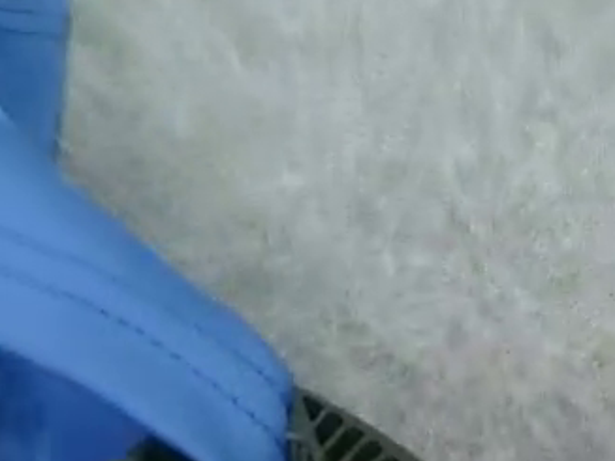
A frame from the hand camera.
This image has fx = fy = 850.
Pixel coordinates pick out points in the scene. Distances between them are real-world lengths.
Going straight from pixel 384,350 to pixel 410,249 covers 3cm.
For pixel 198,66 versus pixel 226,446, closer to the camera is pixel 226,446.
The estimated depth of pixel 410,249 from the camera is 26cm.
Pixel 525,143 lies at roughly 28cm from the camera.
The camera depth at pixel 525,302 is 27cm.
The actual distance between pixel 198,66 and pixel 375,388 is close to 11cm.
